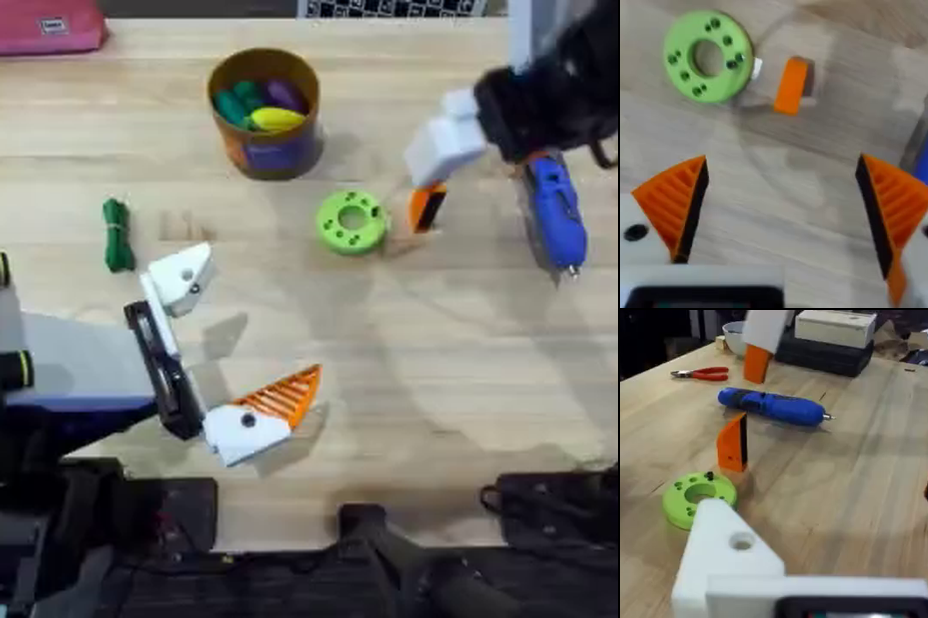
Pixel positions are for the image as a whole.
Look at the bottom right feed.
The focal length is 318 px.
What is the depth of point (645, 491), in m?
0.416
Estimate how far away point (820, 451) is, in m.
0.512
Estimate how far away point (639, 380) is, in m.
0.711
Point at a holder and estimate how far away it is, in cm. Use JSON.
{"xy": [679, 508], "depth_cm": 36.6}
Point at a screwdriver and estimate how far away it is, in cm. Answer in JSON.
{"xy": [770, 407], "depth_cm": 56.6}
